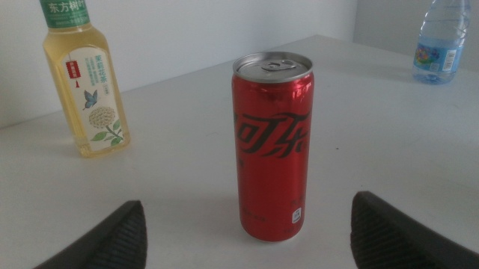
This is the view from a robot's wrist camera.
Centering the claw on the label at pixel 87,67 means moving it 16.1 centimeters left and 1.1 centimeters up.
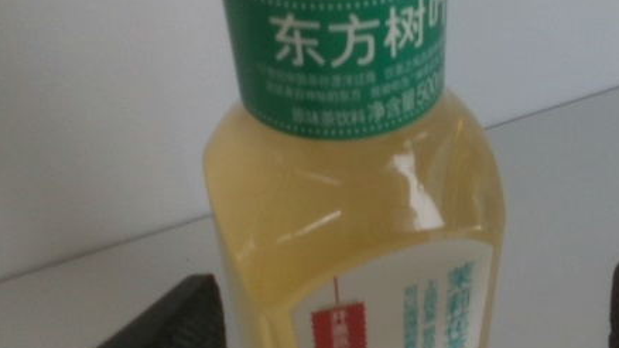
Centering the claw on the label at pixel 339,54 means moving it 3.2 centimeters left and 0.7 centimeters up.
